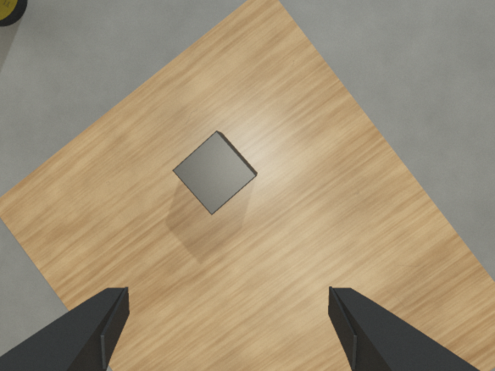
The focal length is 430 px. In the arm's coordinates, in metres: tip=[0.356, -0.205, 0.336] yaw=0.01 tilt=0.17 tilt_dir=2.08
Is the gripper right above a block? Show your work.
Block: pixel (215, 172)
Spot straight below the gripper: (250, 206)
Gap right in the picture ≈ -0.025 m
Gap up in the picture ≈ 0.031 m
Picture right, in the arm's axes = (cos(yaw), sin(yaw)) = (cos(0.01), sin(0.01)) = (1.000, 0.010)
Picture up, in the arm's axes = (-sin(yaw), cos(yaw)) = (-0.010, 1.000)
Move = gap right × picture right + gap up × picture up = -0.025 × (1.000, 0.010) + 0.031 × (-0.010, 1.000) = (-0.025, 0.031) m
Goal = tip + move = (0.356, -0.205) + (-0.025, 0.031) = (0.331, -0.174) m
Length of the move = √((-0.025)² + 0.031²) = 0.040 m
Lined up (within 0.02 m)? 0.040 ≥ 0.02, so no
